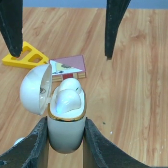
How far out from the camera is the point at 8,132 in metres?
0.424

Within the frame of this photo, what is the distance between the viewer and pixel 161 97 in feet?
1.501

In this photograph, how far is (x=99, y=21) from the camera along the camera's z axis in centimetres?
68.8

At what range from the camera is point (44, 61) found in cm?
55.0

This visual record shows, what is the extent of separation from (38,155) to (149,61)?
49.7 centimetres

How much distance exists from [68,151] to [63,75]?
390 millimetres

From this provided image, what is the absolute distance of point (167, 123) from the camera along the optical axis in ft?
1.355

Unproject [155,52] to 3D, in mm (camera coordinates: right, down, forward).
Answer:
(184, -82, 560)

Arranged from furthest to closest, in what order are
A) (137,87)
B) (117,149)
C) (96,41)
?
(96,41), (137,87), (117,149)

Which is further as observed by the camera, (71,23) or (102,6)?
(102,6)

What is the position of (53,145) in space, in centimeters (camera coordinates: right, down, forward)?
(-1.8, 3.6, 12.1)

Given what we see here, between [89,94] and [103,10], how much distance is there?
37.3 cm

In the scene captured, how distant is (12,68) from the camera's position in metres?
0.565

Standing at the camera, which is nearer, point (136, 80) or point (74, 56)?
point (136, 80)

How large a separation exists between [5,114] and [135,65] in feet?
1.088

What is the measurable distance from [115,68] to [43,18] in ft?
1.165

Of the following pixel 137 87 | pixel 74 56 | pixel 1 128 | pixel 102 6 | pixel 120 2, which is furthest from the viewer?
pixel 102 6

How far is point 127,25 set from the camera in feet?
2.150

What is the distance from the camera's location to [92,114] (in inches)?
17.30

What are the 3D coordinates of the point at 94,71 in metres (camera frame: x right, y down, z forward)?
(0.024, -0.031, 0.529)

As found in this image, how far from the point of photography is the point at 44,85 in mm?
117

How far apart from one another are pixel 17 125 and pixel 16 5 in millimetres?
315
